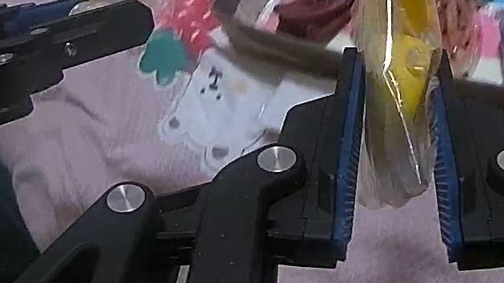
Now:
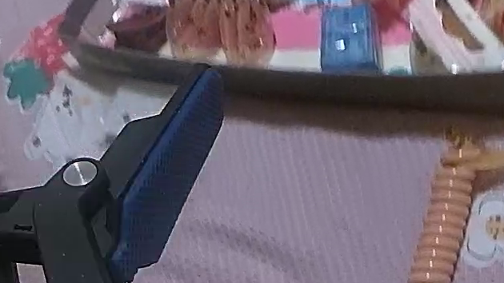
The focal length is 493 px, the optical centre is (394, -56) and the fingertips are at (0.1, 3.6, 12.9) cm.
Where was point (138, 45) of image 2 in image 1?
[308, 34]
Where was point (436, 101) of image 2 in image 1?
out of view
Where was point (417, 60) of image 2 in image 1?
out of view
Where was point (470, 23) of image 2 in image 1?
out of view
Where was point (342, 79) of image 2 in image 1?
out of view
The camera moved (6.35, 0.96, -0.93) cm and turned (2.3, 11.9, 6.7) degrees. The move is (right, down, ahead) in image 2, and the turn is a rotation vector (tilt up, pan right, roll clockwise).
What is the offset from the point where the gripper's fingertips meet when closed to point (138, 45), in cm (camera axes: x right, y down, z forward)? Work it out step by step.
Same point in image 1: (308, 34)
Lens distortion: too large to triangulate
Depth by eye: about 28.9 cm
Right of the camera: about -16.9 cm
Down from the camera: about 6.7 cm
Offset = (right, down, depth) - fingertips = (-16.9, 6.7, 28.9) - (0.1, 3.6, 12.9) = (-17.0, 3.1, 16.0) cm
Would the fingertips close on that exact spot? no
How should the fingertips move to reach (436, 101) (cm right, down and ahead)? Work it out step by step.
Same point in image 1: out of view, so can't triangulate
Depth by eye: about 23.1 cm
Right of the camera: about 2.1 cm
Down from the camera: about 7.7 cm
Offset = (right, down, depth) - fingertips = (2.1, 7.7, 23.1) - (0.1, 3.6, 12.9) = (2.0, 4.1, 10.2) cm
Would the fingertips close on that exact spot? no
